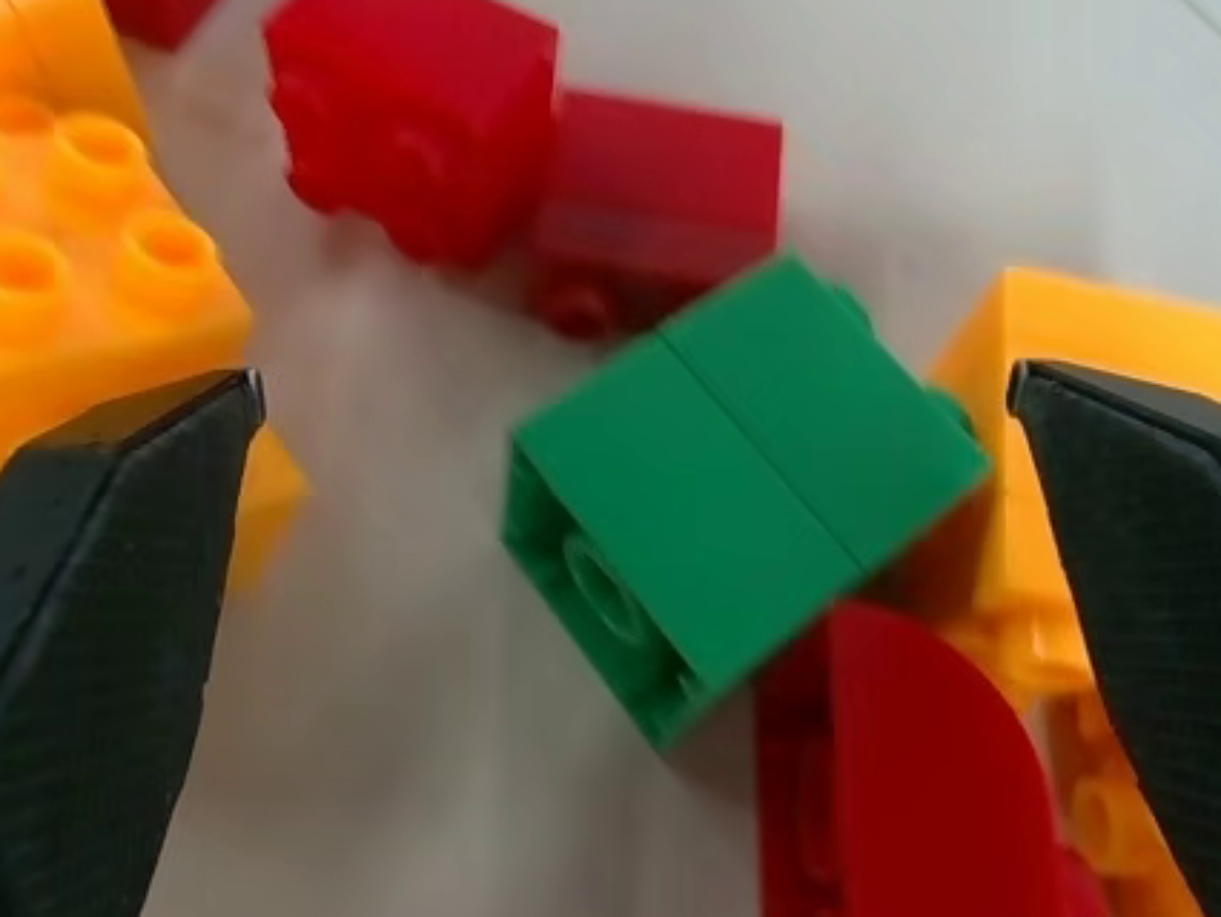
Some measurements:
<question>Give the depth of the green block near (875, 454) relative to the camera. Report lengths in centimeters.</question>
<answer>The depth is 11.1 cm.</answer>
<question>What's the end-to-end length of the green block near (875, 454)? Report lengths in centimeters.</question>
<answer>I'd put the green block near (875, 454) at 3.1 cm.</answer>
